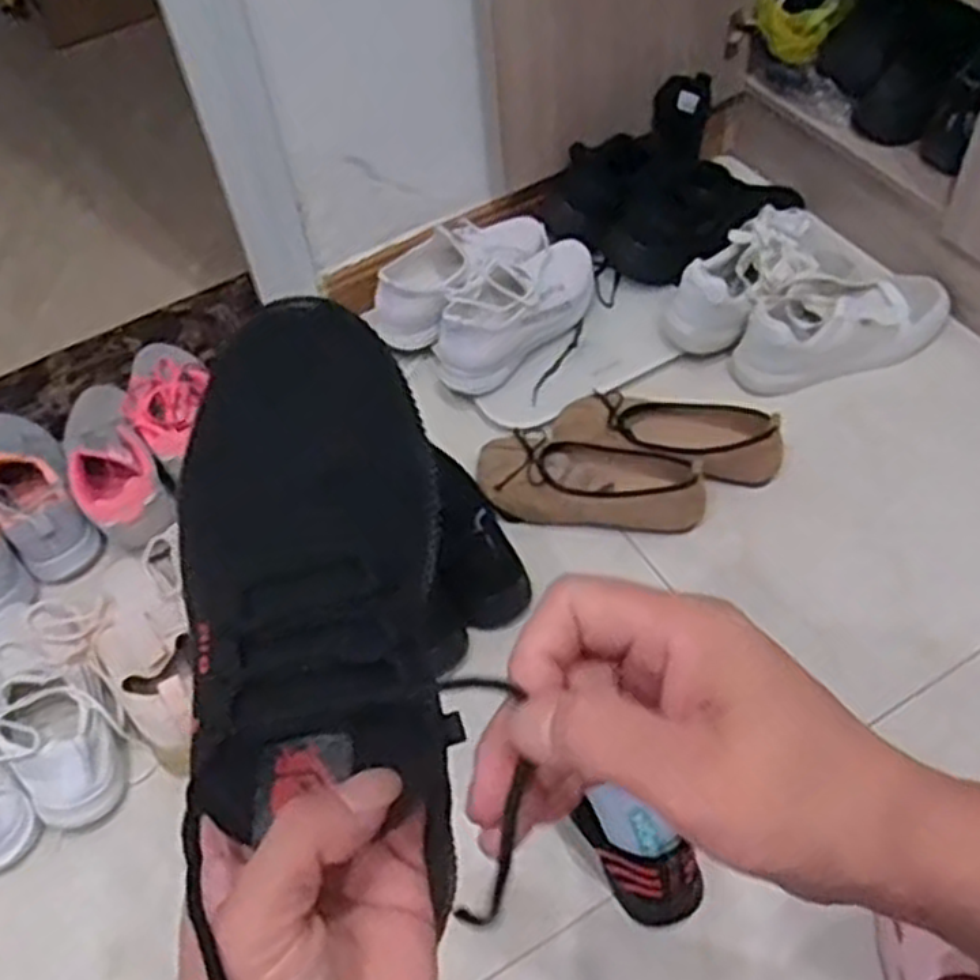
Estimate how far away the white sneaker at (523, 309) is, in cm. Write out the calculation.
Edge pixels: (439, 372), (589, 252)
Real size across the line of sight: about 22.1 cm
Apparent size = sqrt((589 - 439)^2 + (372 - 252)^2) = 192 px
Focal length: about 990 px
Depth = focal length * real size / apparent size = 990 * 22.1 / 192 = 114.0 cm
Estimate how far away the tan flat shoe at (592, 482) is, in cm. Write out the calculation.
Edge pixels: (476, 473), (706, 491)
Real size across the line of sight: about 24.2 cm
Apparent size = sqrt((706 - 476)^2 + (491 - 473)^2) = 231 px
Depth = focal length * real size / apparent size = 990 * 24.2 / 231 = 103.7 cm
